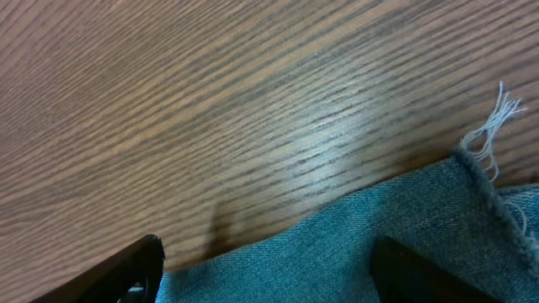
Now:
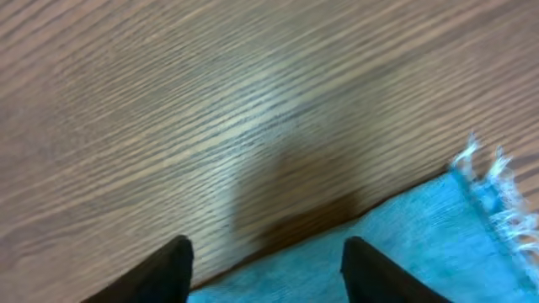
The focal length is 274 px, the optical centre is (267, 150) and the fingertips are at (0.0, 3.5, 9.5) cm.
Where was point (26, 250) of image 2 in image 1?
[1, 229]
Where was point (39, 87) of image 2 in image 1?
[24, 65]
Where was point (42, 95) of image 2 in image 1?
[26, 73]
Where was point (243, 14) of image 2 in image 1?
out of view
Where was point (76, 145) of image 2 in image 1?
[45, 125]
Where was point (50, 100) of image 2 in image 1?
[30, 78]
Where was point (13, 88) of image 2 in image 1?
[7, 68]
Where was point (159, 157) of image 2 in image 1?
[111, 142]
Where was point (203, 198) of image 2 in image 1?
[147, 196]
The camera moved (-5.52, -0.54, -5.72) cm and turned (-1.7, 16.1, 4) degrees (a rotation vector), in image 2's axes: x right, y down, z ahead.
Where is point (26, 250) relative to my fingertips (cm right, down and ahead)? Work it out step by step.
Match in image 1: (1, 229)
Lens distortion: small
Without the rotation = (1, 229) rotated by (1.7, -16.1, -4) degrees = (-196, 282)
Shift in x = -196 − 26 = -222 px
Pixels from centre = -196 − 267 = -463 px
Depth = (focal length × move right − pixels from centre × move ahead) / shift = (274 × (-5.52) − (-463) × (-5.72)) / (-222) = (-1512.48 − 2648.36) / (-222) = -4160.84 / (-222) = 18.7 cm
Right of the camera ≈ -16.6 cm
Down from the camera ≈ 6.9 cm
From the fingertips = (right, down, depth) − fingertips = (-16.6, 6.9, 18.7) − (0.0, 3.5, 9.5) = (-16.6, 3.4, 9.2) cm
Between the fingers? no
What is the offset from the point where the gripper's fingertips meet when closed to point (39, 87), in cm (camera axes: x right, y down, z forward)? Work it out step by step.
Match in image 1: (24, 65)
Lens distortion: small
Without the rotation = (24, 65) rotated by (1.7, -16.1, -4) degrees = (-180, 47)
Shift in x = -180 − 39 = -219 px
Pixels from centre = -180 − 267 = -447 px
Depth = (focal length × move right − pixels from centre × move ahead) / shift = (274 × (-5.52) − (-447) × (-5.72)) / (-219) = (-1512.48 − 2556.84) / (-219) = -4069.32 / (-219) = 18.6 cm
Right of the camera ≈ -15.7 cm
Down from the camera ≈ -4.4 cm
From the fingertips = (right, down, depth) − fingertips = (-15.7, -4.4, 18.6) − (0.0, 3.5, 9.5) = (-15.7, -7.9, 9.1) cm
Between the fingers? no
